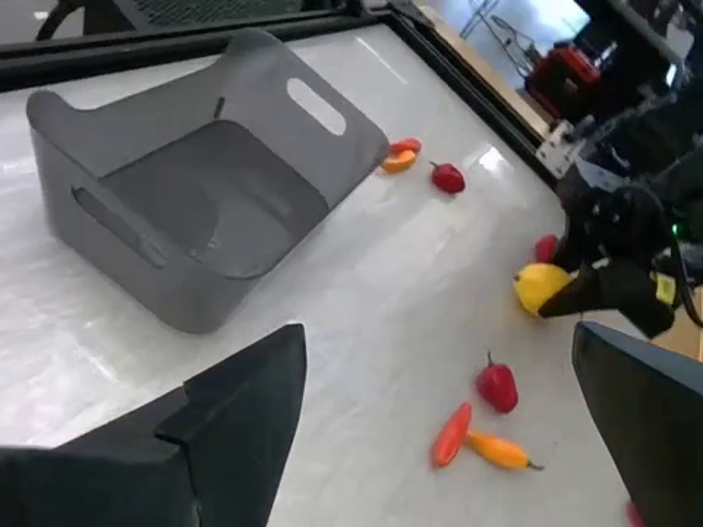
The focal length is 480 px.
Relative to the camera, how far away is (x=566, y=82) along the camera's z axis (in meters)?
3.258

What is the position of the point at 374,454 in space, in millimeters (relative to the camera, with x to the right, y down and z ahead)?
(15, 123, 303)

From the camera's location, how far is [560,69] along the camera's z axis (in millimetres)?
3260

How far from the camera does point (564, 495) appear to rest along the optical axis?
355 millimetres

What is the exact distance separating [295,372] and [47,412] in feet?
0.655

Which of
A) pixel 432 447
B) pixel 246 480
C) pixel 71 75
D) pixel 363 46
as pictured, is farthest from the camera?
pixel 363 46

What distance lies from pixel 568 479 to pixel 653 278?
0.174 metres

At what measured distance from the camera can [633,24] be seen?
1.181 m

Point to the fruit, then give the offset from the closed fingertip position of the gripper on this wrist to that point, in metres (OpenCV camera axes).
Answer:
[541, 286], offset (0.161, 0.001, 0.330)

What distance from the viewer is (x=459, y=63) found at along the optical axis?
0.709 m

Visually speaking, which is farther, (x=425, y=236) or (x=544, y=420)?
(x=425, y=236)

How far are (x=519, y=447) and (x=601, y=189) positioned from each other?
8.42 inches

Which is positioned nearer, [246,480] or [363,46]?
[246,480]

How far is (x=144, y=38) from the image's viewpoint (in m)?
0.398

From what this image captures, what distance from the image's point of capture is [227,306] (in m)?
0.268

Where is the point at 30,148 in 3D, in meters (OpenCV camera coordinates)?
(-0.200, -0.072, 0.314)

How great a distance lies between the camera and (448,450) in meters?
0.319

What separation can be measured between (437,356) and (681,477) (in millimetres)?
310
